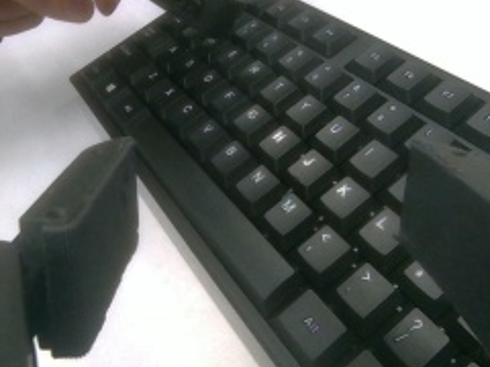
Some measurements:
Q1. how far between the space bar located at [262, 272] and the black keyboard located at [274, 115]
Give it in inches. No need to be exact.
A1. 3 inches

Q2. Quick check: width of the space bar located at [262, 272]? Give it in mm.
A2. 17 millimetres

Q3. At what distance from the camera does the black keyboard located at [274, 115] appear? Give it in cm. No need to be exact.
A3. 20 centimetres

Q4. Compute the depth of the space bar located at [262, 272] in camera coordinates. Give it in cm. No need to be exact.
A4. 15 centimetres

